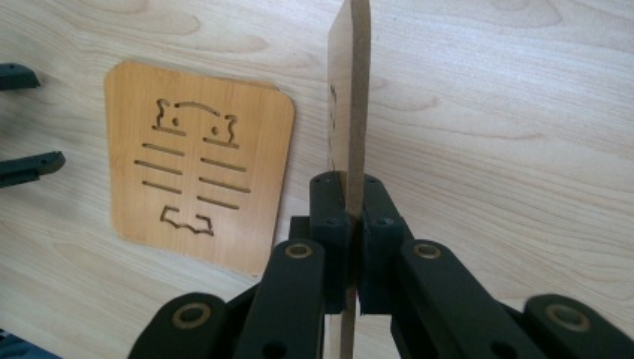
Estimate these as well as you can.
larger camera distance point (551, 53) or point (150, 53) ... point (150, 53)
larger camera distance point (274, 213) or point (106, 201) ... point (106, 201)
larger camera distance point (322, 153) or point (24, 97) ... point (24, 97)
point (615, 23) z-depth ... 17.7 centimetres
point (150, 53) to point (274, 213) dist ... 14.6 centimetres
